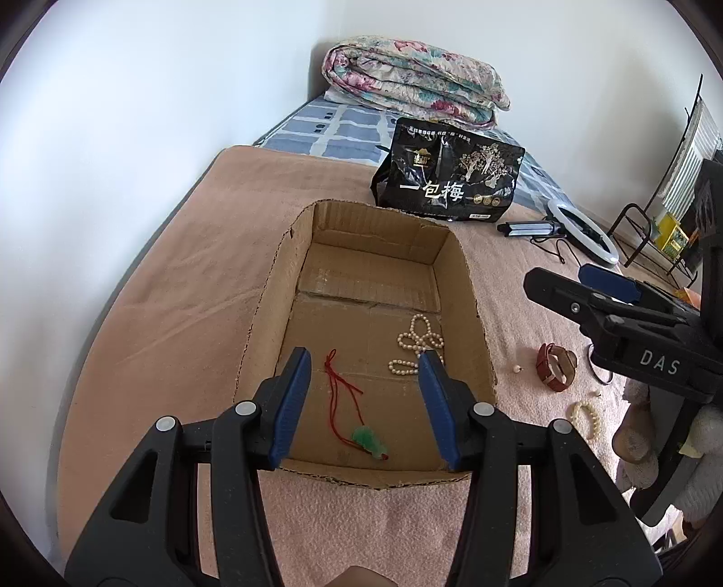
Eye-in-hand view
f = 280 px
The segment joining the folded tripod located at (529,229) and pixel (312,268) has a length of forty centimetres.
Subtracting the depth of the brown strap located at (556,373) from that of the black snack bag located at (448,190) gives fourteen centimetres.
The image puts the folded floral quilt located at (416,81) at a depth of eighty-three centimetres.
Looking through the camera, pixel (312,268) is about thirty centimetres away.
